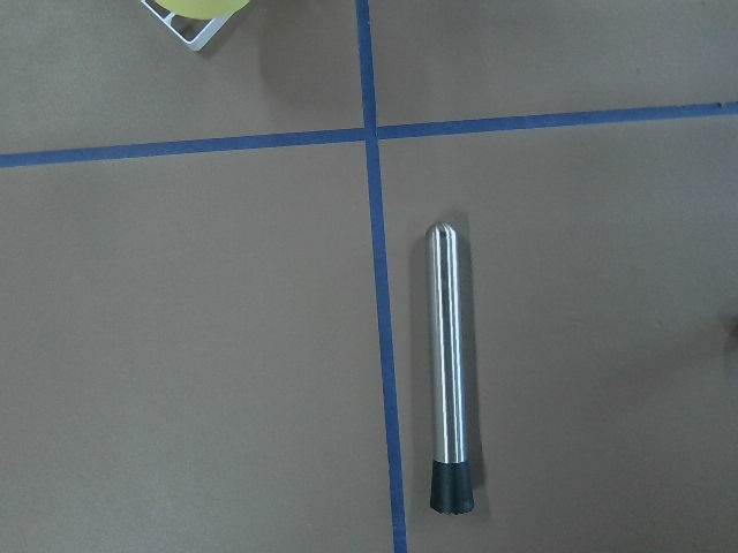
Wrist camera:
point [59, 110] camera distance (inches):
16.1
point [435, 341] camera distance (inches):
15.6
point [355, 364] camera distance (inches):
16.1
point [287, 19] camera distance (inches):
16.0
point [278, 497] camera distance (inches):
16.1
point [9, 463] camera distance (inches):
16.2
